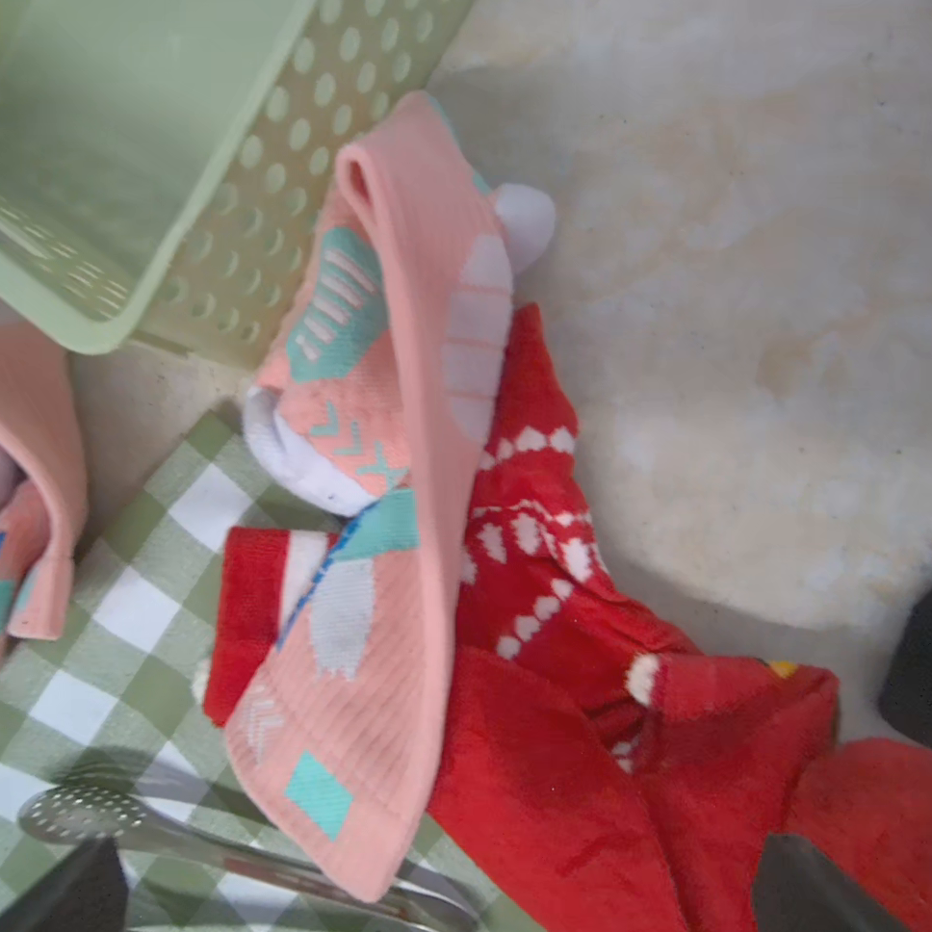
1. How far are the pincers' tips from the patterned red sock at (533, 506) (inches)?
Approximately 5 inches
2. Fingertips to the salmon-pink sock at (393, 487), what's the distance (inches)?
Approximately 5 inches
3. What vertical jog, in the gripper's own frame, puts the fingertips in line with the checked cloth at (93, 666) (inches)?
Down: 3 inches
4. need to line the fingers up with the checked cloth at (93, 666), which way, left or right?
Left
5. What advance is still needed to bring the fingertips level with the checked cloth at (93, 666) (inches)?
Approximately 5 inches
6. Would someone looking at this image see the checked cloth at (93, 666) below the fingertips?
No
